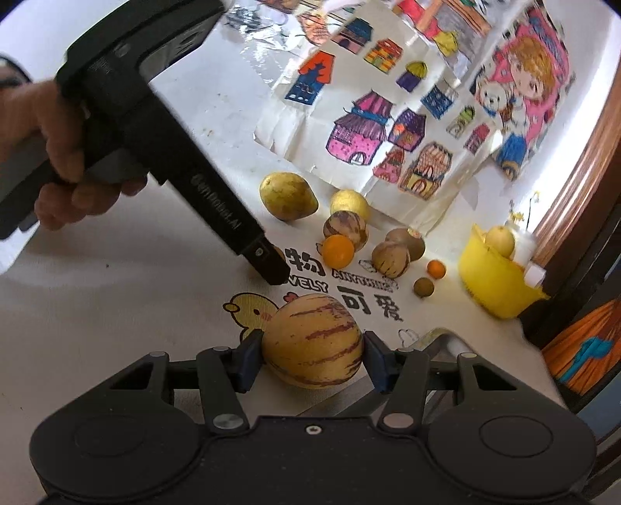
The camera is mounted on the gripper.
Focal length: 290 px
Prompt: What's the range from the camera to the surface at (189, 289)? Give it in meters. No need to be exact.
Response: 0.17 m

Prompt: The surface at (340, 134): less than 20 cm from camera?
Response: No

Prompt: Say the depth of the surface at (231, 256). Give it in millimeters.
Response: 224 mm

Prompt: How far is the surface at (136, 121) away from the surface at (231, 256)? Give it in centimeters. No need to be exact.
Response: 15 cm

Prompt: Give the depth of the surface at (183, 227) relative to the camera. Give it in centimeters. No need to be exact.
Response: 22 cm

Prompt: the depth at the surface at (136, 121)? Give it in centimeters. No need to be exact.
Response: 9 cm

